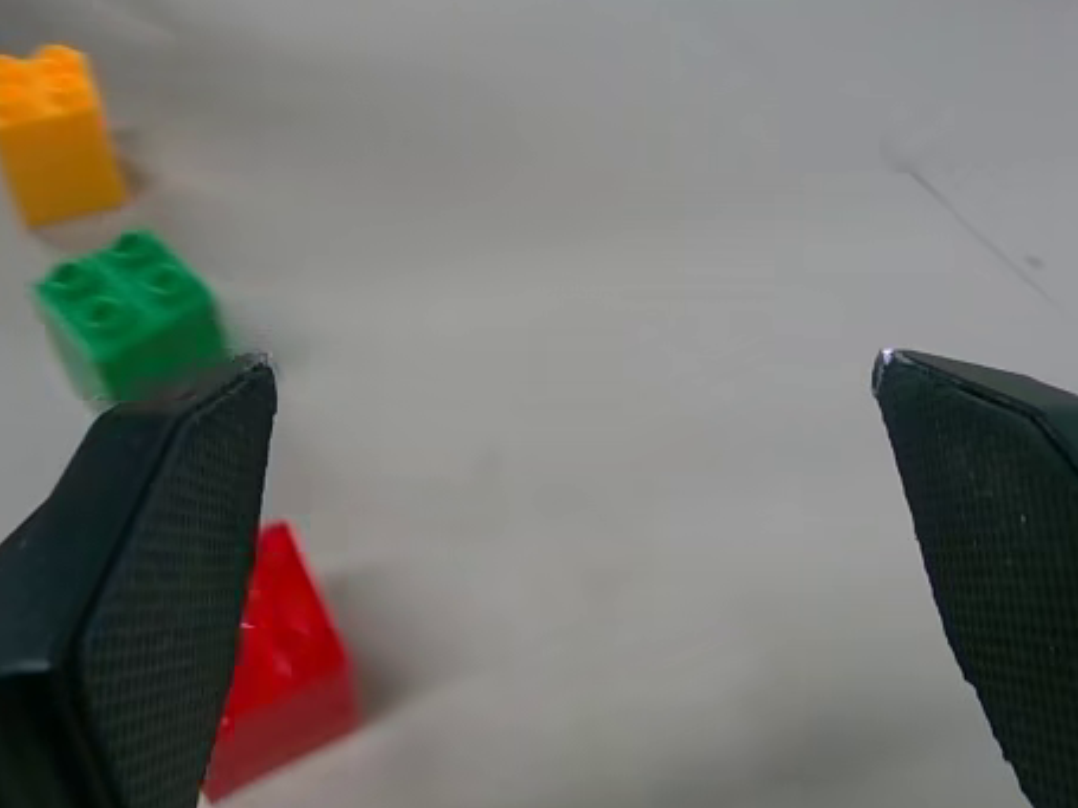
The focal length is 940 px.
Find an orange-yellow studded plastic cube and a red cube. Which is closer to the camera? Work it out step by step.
Orange-yellow studded plastic cube: at (39, 103), depth ≈ 25.5 cm
Red cube: at (292, 702), depth ≈ 15.5 cm
Comparison: 15.5 < 25.5
Closer to the camera: red cube
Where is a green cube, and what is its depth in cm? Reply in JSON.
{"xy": [129, 316], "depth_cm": 20.7}
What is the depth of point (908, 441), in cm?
9.5
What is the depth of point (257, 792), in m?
0.17
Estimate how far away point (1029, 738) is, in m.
0.07
